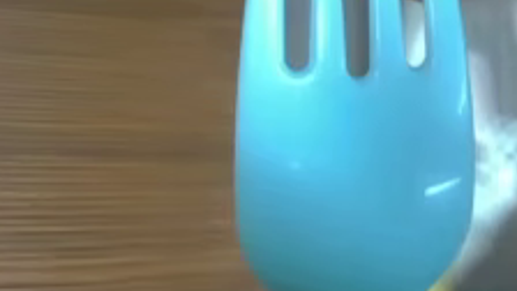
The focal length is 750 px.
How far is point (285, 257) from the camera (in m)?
0.083
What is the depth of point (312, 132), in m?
0.078
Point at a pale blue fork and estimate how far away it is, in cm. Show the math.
Pixel: (354, 172)
Endpoints: (236, 138), (471, 138)
Size in the image = 471 - 236 = 235 px
Physical size ~ 2.5 cm
Distance from the camera = focal length * physical size / size in the image = 750 * 2.5 / 235 = 8.0 cm
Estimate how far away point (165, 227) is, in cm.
27.5
